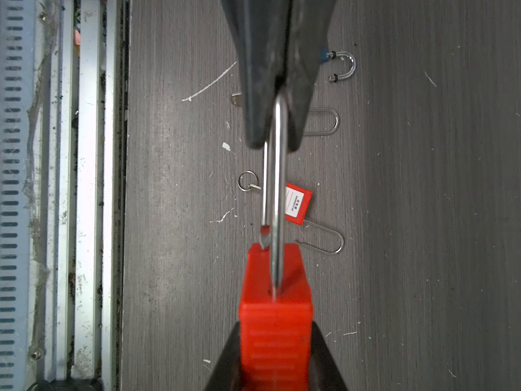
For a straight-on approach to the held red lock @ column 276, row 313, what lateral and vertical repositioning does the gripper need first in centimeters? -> Right 0.1cm / up 2.9cm.
